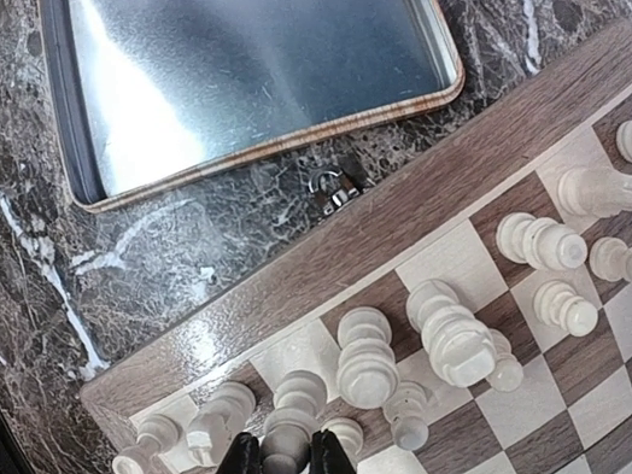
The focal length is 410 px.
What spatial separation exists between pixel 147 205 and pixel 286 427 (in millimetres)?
117

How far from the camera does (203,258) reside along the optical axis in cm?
16.8

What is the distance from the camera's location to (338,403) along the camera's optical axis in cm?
14.3

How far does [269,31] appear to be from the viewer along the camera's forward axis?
0.511 feet

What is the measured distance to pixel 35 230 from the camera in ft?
0.57

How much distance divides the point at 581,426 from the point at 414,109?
0.14m

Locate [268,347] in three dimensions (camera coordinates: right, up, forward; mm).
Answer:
(-17, -40, 143)

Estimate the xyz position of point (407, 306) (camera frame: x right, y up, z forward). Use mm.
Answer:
(30, -23, 135)

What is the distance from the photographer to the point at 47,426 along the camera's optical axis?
7.35 inches

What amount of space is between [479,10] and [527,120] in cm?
5.8

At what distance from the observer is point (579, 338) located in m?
0.13

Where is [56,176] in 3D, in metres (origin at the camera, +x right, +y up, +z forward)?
(-0.125, 0.030, 0.171)

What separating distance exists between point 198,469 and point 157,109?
156 millimetres

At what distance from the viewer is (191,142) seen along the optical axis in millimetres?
163

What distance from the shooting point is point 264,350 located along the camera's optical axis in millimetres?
144

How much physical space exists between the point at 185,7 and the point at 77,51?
0.06 meters

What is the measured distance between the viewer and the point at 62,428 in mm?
186

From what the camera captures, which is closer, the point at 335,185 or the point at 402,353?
the point at 402,353

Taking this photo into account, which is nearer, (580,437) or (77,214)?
(580,437)

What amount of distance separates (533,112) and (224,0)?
13.2 cm

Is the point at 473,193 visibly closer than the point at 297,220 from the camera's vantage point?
Yes
